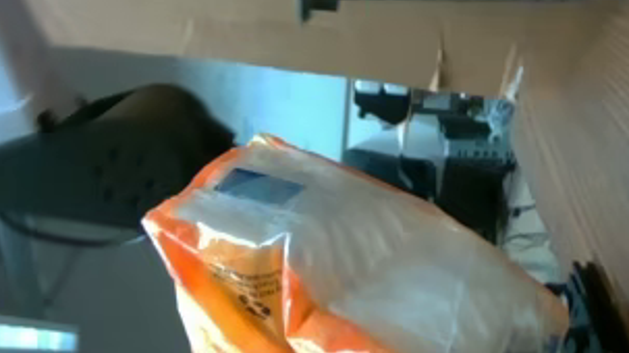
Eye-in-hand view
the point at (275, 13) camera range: 0.882 meters
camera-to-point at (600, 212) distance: 0.585 meters
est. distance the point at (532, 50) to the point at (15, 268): 3.156 meters
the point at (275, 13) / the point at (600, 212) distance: 0.487 meters
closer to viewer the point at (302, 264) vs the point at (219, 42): the point at (302, 264)
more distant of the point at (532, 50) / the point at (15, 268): the point at (15, 268)
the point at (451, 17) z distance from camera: 0.879 meters
